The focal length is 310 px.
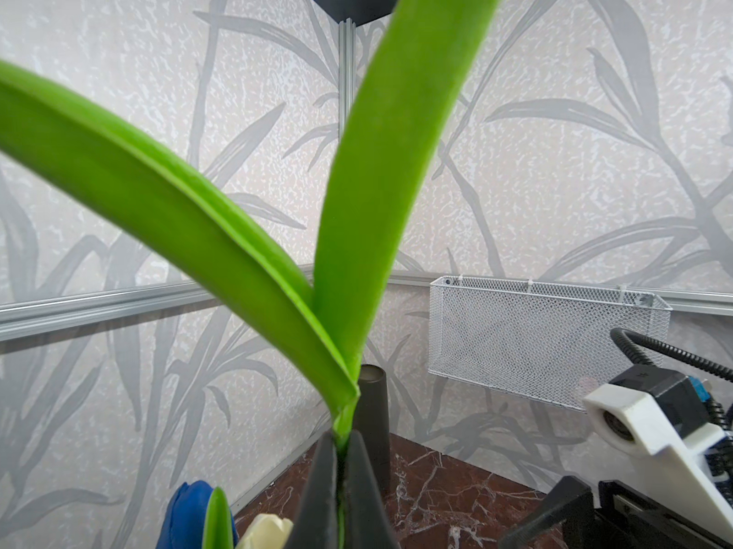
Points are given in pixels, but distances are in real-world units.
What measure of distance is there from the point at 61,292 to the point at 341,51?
2.467 ft

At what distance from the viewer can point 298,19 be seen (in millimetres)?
638

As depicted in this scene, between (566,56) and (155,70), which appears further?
(566,56)

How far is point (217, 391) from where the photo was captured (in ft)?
1.744

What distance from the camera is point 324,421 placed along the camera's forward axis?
0.821 m

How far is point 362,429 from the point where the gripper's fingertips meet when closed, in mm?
516

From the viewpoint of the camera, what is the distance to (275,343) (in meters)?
0.072

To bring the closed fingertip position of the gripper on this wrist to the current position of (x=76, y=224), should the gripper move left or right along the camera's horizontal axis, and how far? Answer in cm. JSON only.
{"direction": "left", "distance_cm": 34.1}

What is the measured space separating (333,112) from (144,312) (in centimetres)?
59.8

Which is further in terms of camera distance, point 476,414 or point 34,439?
point 476,414

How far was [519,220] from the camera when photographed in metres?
0.649

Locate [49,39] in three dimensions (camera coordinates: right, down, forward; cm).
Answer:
(-34.9, -24.2, 31.0)

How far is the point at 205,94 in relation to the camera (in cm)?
47.1

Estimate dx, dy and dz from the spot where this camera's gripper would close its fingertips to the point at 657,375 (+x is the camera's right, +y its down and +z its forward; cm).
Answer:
(17.9, 0.5, 10.2)

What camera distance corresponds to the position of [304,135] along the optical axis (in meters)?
0.679

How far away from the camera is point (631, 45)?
54.4 cm

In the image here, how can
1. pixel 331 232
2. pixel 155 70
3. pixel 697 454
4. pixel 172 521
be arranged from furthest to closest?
pixel 155 70 → pixel 697 454 → pixel 172 521 → pixel 331 232

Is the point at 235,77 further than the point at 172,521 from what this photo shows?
Yes

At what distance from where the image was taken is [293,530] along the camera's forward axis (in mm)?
61

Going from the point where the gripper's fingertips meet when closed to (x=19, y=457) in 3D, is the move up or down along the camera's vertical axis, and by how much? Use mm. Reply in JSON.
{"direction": "down", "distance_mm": 140}

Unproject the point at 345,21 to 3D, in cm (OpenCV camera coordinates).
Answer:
(-5.4, -58.2, 75.4)

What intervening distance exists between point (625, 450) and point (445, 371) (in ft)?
1.478

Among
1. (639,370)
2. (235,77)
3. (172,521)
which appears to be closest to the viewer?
(172,521)

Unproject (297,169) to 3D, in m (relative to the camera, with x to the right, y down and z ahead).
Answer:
(-0.155, -0.215, 0.666)

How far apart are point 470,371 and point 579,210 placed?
0.349m

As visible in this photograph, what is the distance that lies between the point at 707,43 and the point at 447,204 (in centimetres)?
43.0

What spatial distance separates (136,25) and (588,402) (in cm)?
61.2
